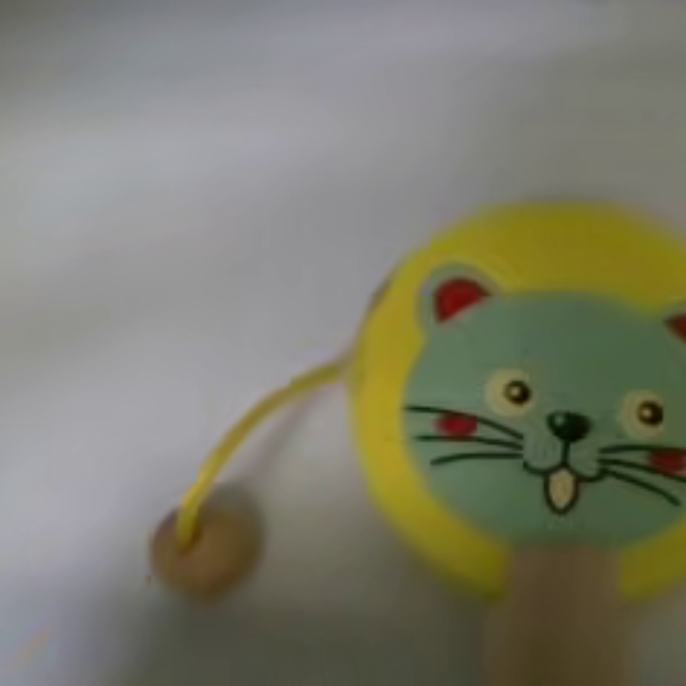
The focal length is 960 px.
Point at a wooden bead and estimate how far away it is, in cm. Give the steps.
Pixel: (202, 568)
Endpoints: (152, 549), (260, 549)
Size in the image = 260 - 152 = 108 px
Actual size ≈ 1.4 cm
Distance = focal length * actual size / size in the image = 960 * 1.4 / 108 = 12.4 cm
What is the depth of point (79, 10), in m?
0.158
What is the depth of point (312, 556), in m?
0.126
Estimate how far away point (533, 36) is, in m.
0.149
